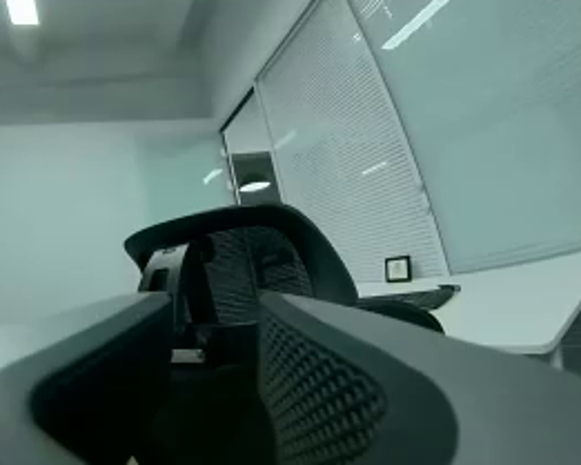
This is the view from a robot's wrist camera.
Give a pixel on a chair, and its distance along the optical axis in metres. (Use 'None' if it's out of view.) (245, 241), 0.4m
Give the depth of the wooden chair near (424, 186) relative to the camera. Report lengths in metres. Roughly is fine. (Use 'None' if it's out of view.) None
